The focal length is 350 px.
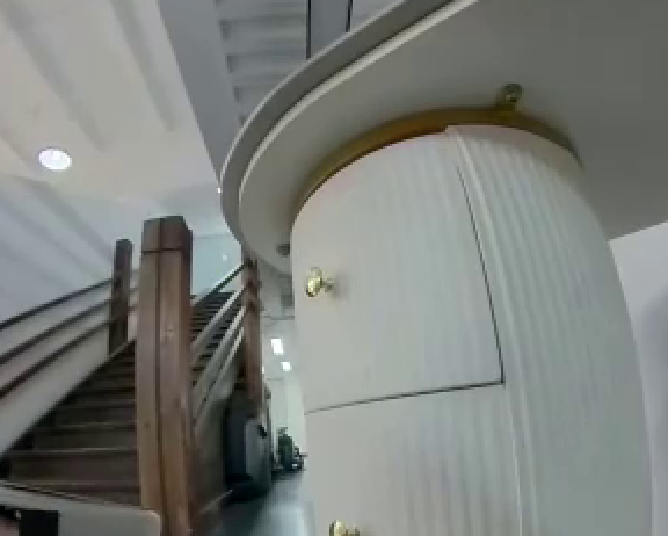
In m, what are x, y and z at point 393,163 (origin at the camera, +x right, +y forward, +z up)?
(0.051, 0.317, 0.093)

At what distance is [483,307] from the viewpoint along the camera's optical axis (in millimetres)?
236

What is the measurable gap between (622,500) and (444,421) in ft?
0.524

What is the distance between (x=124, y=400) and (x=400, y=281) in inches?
99.15

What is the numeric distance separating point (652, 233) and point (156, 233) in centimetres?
152.2

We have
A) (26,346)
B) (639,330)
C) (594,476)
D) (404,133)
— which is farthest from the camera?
(26,346)

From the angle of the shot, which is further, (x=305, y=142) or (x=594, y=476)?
(x=305, y=142)

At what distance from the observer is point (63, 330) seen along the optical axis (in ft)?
8.042

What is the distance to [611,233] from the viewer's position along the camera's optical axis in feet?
1.685

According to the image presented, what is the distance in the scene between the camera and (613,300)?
256 millimetres

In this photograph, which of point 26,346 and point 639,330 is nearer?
point 639,330

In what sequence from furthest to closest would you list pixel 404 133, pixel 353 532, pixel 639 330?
pixel 639 330 > pixel 404 133 > pixel 353 532

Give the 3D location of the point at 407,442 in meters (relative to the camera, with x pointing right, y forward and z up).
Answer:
(0.053, 0.224, -0.122)

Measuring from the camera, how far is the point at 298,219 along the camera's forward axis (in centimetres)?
40.2

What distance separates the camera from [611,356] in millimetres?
227

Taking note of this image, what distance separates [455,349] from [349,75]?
23.5cm

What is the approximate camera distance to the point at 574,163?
1.079ft

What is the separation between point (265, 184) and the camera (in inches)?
15.88

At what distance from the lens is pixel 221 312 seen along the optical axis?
7.262 feet

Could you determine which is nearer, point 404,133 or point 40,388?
point 404,133

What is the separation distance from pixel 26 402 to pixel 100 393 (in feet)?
1.816

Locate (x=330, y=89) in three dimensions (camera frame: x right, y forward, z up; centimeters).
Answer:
(-0.3, 30.3, 15.3)

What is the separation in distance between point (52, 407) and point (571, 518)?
2959 mm
